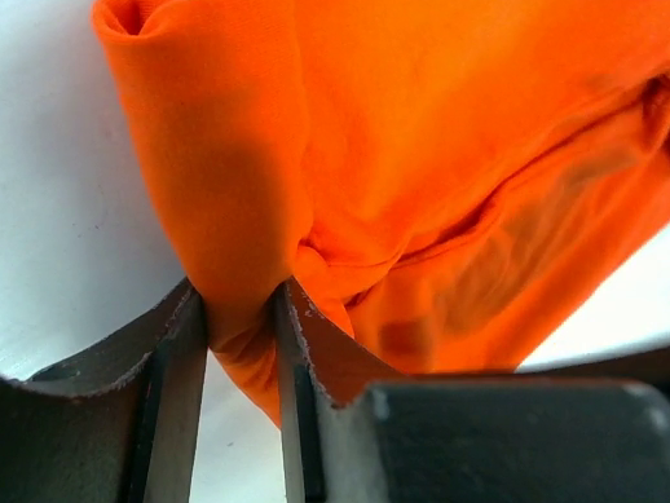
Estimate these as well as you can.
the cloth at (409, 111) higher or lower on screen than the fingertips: Higher
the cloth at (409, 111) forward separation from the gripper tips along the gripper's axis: 4.6 cm
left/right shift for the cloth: Right 5.1 cm
